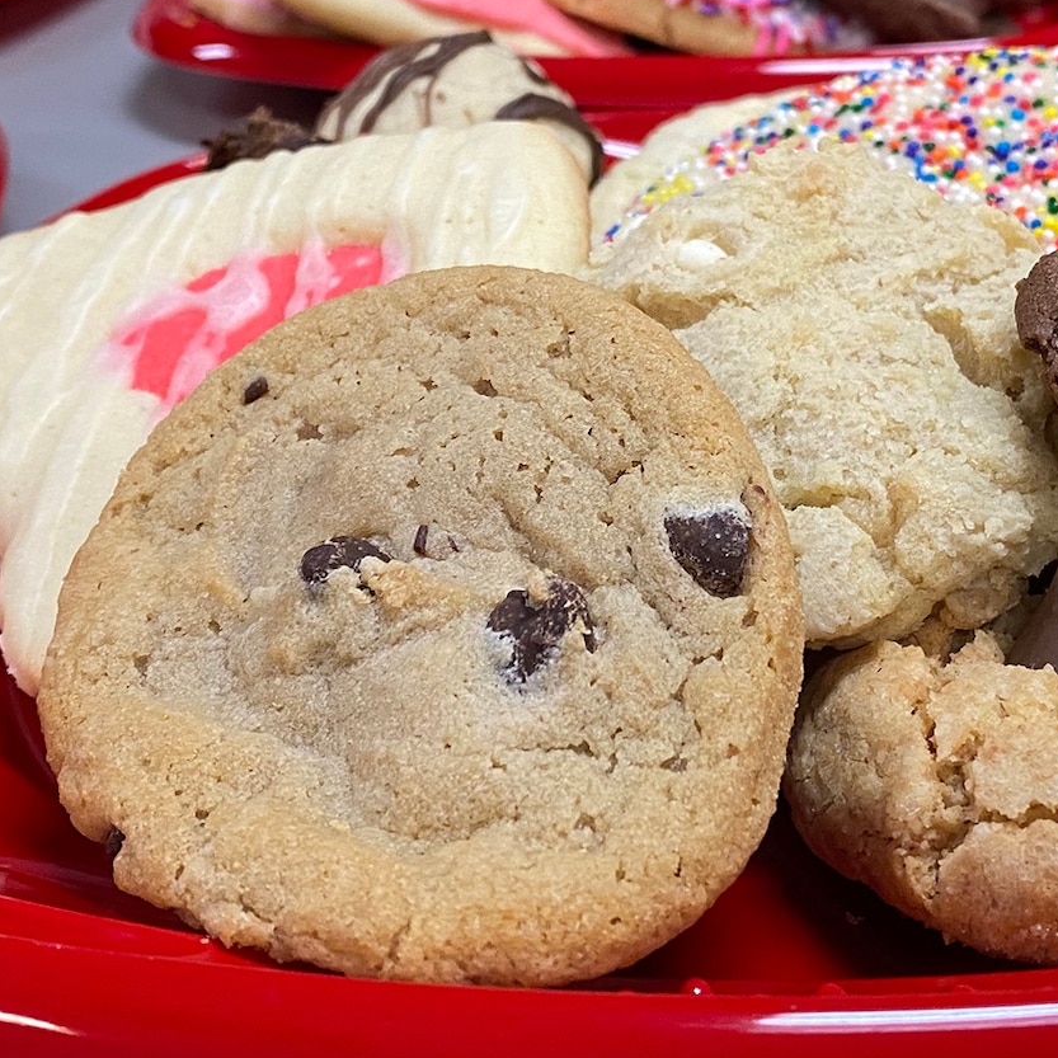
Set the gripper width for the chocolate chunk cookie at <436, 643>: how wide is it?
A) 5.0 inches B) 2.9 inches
B) 2.9 inches
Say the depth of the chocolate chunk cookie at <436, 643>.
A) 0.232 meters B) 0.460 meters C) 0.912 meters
A) 0.232 meters
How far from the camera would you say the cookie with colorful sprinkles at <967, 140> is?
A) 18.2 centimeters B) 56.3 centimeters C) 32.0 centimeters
C) 32.0 centimeters
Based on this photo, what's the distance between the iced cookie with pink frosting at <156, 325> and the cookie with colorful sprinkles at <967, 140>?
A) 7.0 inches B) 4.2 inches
B) 4.2 inches
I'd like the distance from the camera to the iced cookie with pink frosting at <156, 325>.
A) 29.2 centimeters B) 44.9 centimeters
A) 29.2 centimeters
